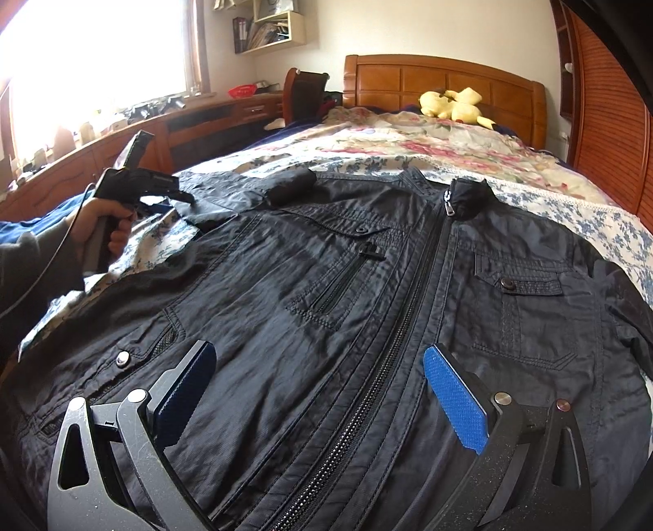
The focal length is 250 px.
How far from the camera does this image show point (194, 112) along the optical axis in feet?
3.359

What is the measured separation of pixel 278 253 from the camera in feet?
0.829

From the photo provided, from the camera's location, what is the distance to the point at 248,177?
479mm

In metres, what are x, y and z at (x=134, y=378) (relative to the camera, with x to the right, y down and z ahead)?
(-0.125, 0.073, 0.125)

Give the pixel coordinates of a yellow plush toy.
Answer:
[452, 104]

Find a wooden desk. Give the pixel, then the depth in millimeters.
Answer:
[196,127], 1055 millimeters

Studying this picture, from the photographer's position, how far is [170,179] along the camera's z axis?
29.8cm

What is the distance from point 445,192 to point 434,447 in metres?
0.330

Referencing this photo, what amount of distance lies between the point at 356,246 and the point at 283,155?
49.3 centimetres

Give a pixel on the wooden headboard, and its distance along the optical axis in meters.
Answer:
[440, 82], 1.146 meters

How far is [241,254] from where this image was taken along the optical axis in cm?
24.8

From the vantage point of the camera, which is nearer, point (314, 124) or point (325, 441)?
point (325, 441)

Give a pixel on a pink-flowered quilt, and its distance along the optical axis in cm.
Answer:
(409,143), 79.9 cm

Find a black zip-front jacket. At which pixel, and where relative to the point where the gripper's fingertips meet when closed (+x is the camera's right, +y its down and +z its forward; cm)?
(367,286), offset (4.0, -2.3, 8.5)

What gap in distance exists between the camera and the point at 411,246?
10.13 inches

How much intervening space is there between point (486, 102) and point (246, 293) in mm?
1781

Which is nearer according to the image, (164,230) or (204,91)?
(164,230)

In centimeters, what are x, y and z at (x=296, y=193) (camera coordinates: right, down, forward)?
(-3.3, -11.1, 35.0)

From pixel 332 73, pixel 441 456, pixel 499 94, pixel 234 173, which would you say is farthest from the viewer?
pixel 332 73

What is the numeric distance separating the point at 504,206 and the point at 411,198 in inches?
6.39

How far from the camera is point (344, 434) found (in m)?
0.108

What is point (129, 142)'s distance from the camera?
26.0cm
